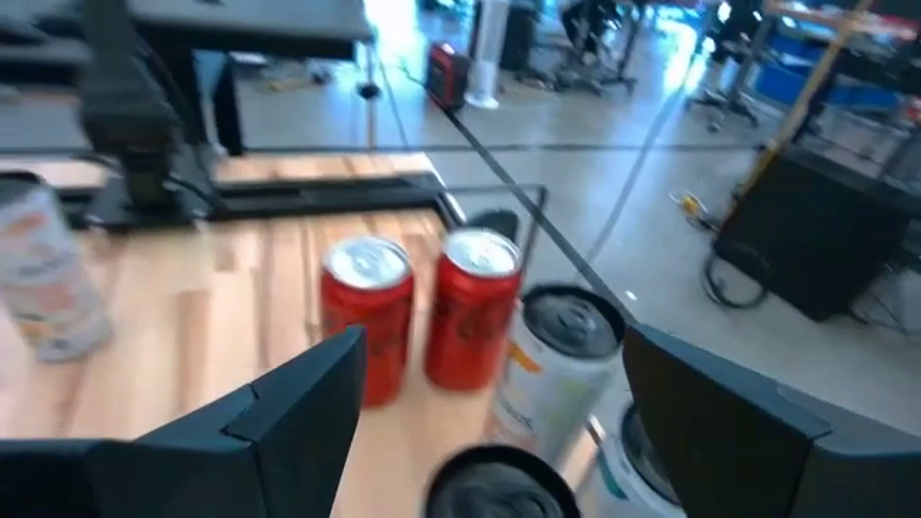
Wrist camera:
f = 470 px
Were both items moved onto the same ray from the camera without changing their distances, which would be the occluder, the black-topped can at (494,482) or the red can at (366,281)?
the black-topped can
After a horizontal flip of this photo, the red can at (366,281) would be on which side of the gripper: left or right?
right
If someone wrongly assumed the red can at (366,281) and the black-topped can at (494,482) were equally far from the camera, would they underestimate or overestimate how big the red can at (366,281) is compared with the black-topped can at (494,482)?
underestimate
